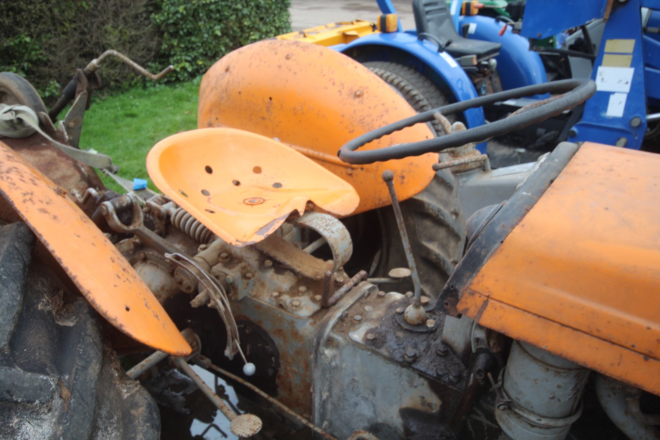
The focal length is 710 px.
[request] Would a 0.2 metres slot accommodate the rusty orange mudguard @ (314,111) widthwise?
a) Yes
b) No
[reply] b
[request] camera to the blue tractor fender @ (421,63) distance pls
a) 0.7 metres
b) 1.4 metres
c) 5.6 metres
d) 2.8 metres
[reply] d
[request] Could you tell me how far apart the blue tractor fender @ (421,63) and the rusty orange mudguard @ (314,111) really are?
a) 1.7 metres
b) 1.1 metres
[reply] b
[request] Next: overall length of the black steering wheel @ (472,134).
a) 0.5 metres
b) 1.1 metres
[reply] a
